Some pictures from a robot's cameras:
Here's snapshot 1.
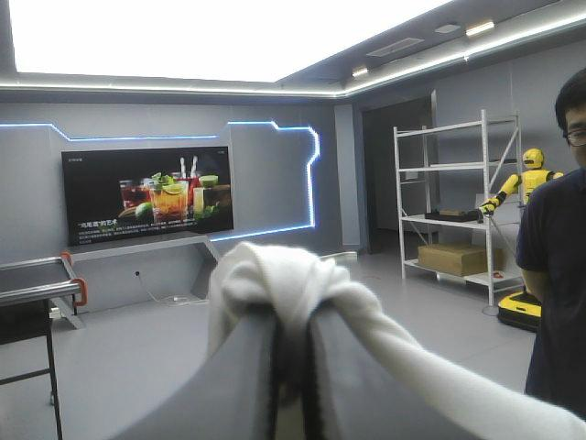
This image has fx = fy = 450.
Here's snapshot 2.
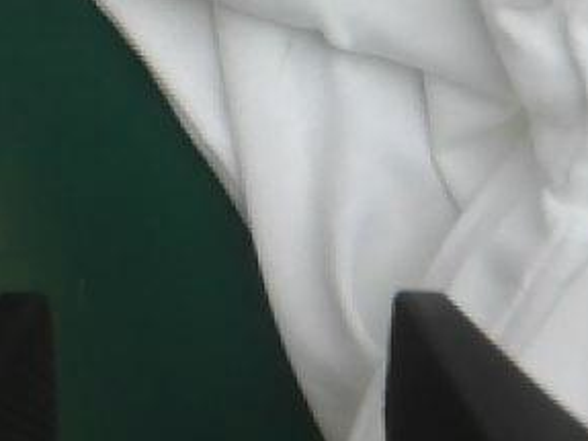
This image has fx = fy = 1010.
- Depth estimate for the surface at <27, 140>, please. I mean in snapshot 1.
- 4.93m
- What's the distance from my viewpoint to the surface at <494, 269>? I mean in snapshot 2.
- 0.18m
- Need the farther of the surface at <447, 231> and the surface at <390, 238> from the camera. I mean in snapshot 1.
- The surface at <390, 238>
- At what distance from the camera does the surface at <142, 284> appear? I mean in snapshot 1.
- 5.17m
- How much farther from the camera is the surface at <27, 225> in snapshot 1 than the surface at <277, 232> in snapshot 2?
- 4.63m
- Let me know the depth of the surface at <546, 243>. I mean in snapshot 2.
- 0.18m
